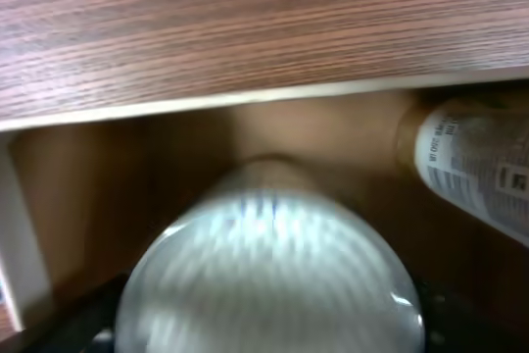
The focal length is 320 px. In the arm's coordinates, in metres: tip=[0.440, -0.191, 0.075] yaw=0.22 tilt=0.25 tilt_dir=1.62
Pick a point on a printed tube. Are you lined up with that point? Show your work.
Printed tube: pixel (507, 181)
Spot straight below the gripper: (270, 289)
Error right in the picture ≈ 0.070 m
Error up in the picture ≈ 0.033 m
Picture right, in the arm's axes = (cos(yaw), sin(yaw)) = (cos(0.22), sin(0.22)) = (0.976, 0.218)
Picture up, in the arm's axes = (-sin(yaw), cos(yaw)) = (-0.218, 0.976)
Move = error right · picture right + error up · picture up = 0.070 · (0.976, 0.218) + 0.033 · (-0.218, 0.976) = (0.061, 0.047) m
New position = tip + move = (0.440, -0.191) + (0.061, 0.047) = (0.501, -0.144) m
Distance to move = √(0.061² + 0.047²) = 0.077 m
Lined up (within 0.02 m)? 0.077 ≥ 0.02, so no
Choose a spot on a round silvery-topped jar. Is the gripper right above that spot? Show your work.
Round silvery-topped jar: pixel (267, 275)
Spot straight below the gripper: (270, 289)
Error right in the picture ≈ -0.001 m
Error up in the picture ≈ 0.017 m
Picture right, in the arm's axes = (cos(yaw), sin(yaw)) = (cos(0.22), sin(0.22)) = (0.976, 0.218)
Picture up, in the arm's axes = (-sin(yaw), cos(yaw)) = (-0.218, 0.976)
Move = error right · picture right + error up · picture up = -0.001 · (0.976, 0.218) + 0.017 · (-0.218, 0.976) = (-0.005, 0.016) m
New position = tip + move = (0.440, -0.191) + (-0.005, 0.016) = (0.435, -0.175) m
Distance to move = √((-0.005)² + 0.016²) = 0.017 m
Lined up (within 0.02 m)? 0.017 < 0.02, so yes
